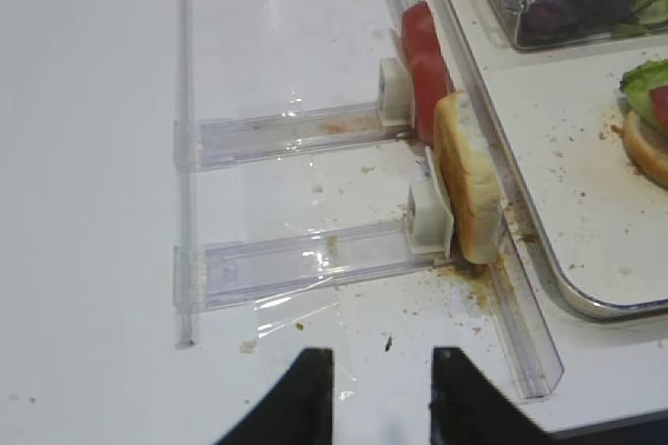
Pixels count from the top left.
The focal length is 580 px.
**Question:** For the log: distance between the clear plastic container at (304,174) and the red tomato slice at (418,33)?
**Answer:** 10.8 centimeters

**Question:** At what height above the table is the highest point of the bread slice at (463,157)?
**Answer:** 8.6 centimeters

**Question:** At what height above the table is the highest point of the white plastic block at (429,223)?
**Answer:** 5.1 centimeters

